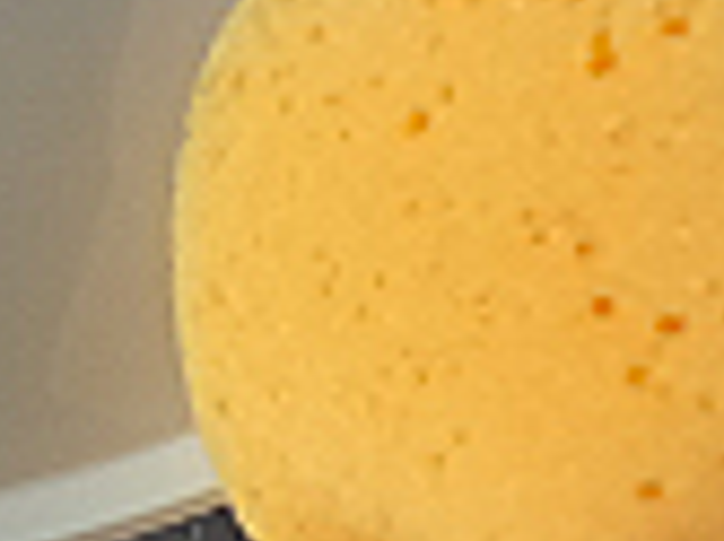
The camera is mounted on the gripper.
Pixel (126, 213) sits 0.18 m from the camera.
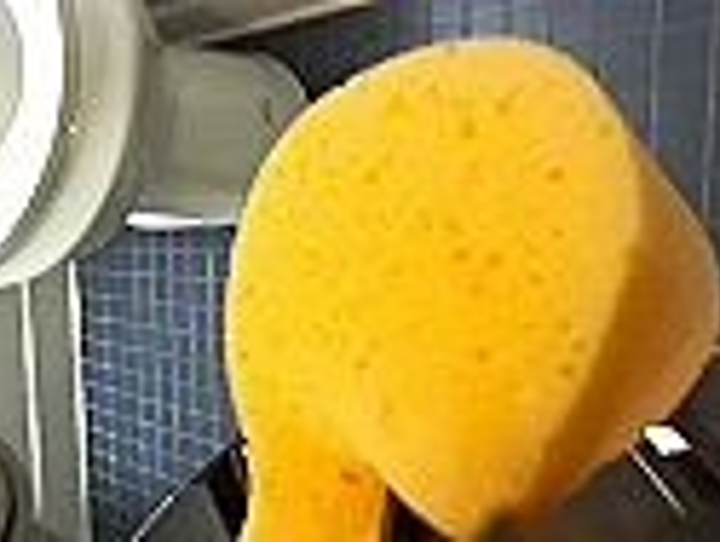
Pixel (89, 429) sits 1.17 m from the camera.
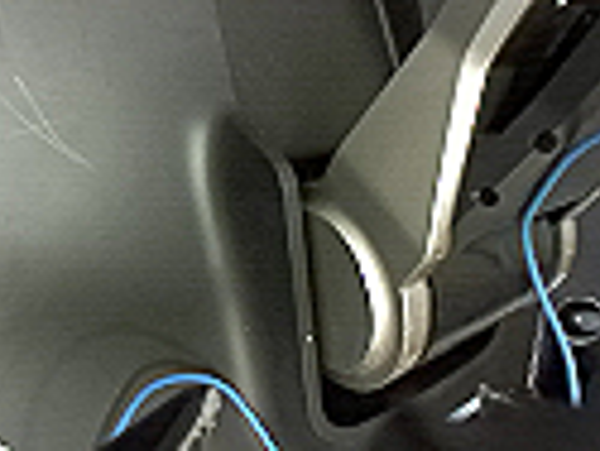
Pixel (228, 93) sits 0.26 m from the camera.
